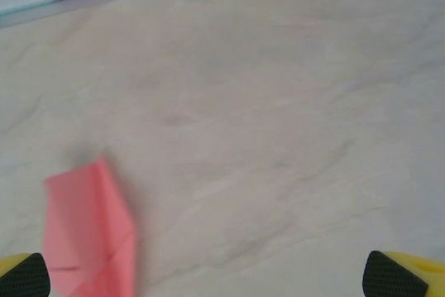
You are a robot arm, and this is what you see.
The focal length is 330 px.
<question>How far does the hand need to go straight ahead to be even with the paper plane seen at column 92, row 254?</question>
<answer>169 mm</answer>
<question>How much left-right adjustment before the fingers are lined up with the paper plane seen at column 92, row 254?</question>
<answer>left 107 mm</answer>
